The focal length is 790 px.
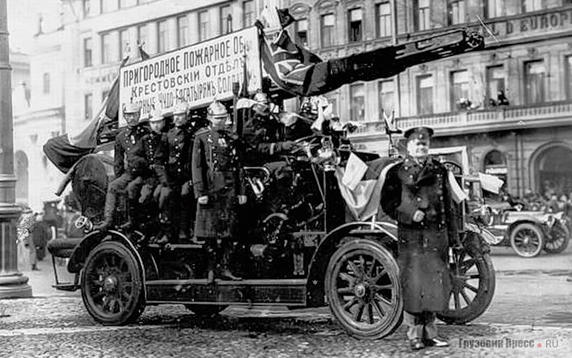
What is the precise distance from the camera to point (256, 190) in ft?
20.3

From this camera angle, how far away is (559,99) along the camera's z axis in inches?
253

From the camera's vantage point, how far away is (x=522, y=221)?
9977 mm

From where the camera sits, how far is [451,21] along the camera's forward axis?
23.0 ft

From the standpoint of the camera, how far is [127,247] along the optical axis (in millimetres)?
6598

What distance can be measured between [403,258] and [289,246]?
42.4 inches

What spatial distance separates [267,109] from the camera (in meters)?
6.41

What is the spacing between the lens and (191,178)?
6547 mm

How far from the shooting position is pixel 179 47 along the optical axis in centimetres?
718

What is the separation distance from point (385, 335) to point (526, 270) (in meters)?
5.18

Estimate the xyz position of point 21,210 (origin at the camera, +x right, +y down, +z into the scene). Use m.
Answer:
(-3.11, 0.38, 9.30)

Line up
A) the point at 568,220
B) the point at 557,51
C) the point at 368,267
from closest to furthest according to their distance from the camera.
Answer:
the point at 368,267 < the point at 557,51 < the point at 568,220

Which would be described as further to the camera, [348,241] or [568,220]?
[568,220]

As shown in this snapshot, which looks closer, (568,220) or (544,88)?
(544,88)

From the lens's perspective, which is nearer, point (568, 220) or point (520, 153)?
point (520, 153)

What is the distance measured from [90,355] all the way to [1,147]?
15.0 feet

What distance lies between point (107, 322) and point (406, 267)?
2797 millimetres

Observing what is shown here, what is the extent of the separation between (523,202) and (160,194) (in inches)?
135

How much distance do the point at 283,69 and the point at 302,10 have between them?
1.71m

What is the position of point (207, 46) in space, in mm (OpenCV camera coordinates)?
(-673, -1144, 6789)

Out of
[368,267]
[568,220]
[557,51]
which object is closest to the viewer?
[368,267]

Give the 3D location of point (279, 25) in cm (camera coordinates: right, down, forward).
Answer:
(-5, -133, 683)

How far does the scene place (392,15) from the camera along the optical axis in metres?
7.48
